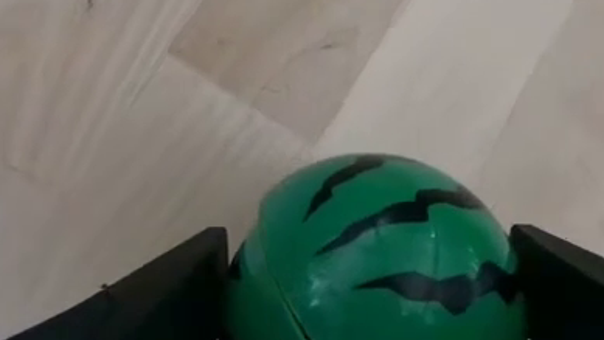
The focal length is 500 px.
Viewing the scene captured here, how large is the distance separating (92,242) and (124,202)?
1.3 cm

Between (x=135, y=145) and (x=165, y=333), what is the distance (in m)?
0.073

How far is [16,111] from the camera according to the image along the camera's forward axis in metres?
0.129

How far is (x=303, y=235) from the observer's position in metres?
0.084

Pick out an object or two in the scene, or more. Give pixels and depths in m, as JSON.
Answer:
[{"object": "dark green striped ball", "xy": [373, 291], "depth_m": 0.077}]

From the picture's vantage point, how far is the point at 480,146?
0.155m

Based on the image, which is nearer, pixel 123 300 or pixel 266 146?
pixel 123 300

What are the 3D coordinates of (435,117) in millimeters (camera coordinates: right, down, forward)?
(41, -16, 152)

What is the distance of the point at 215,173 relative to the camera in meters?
0.139

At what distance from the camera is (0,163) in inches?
5.05

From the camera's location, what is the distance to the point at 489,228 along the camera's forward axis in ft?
0.293

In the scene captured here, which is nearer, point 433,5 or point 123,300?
point 123,300

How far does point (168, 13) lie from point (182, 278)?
85 mm

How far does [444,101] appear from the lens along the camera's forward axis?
0.502ft

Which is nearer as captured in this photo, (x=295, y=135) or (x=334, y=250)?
(x=334, y=250)

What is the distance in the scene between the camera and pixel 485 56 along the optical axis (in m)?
0.156

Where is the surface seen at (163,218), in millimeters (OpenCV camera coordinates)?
(-37, 13, 136)

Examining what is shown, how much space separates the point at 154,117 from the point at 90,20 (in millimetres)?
30
